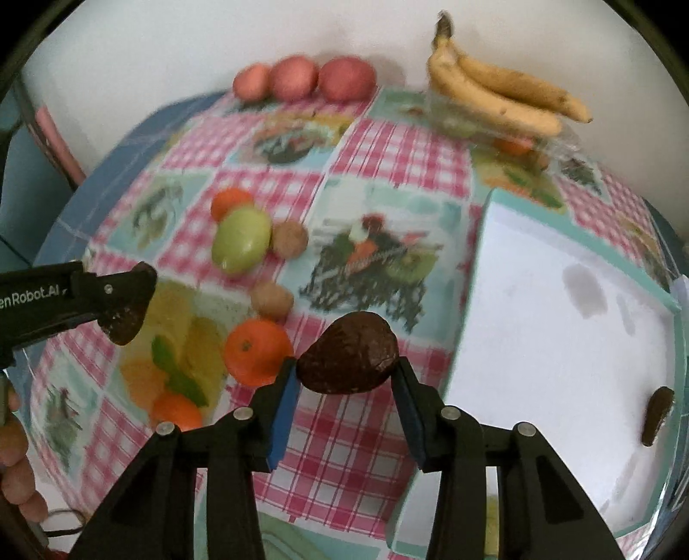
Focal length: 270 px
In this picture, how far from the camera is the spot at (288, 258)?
17.8 cm
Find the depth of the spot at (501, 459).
6.0 cm
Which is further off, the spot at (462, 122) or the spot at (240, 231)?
the spot at (462, 122)
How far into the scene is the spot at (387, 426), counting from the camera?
13.7 cm
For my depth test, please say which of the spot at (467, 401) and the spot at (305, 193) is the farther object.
the spot at (305, 193)
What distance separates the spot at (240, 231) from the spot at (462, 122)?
23.6 cm
